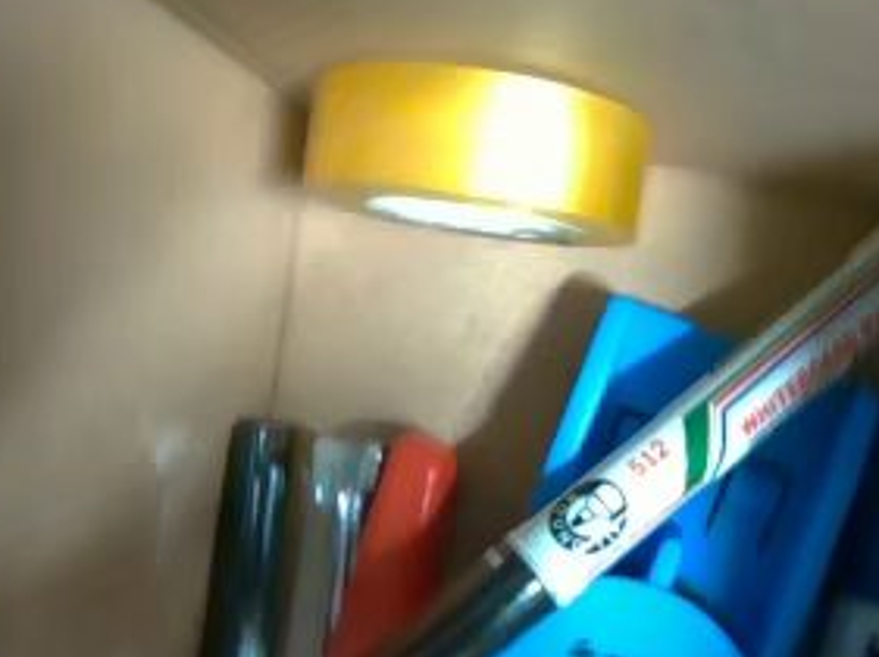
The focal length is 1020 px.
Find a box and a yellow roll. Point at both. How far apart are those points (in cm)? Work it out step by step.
Box: at (51, 280), depth ≈ 13.0 cm
Yellow roll: at (477, 148), depth ≈ 15.0 cm
Gap in the image plane ≈ 5.7 cm
Depth gap = 15.0 - 13.0 = 2.0 cm
Straight-line distance = √(gap in the image plane² + depth gap²) = √(5.7² + 2.0²) = 6.0 cm
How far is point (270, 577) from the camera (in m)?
0.19
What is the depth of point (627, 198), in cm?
16.6
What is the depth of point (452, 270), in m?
0.20
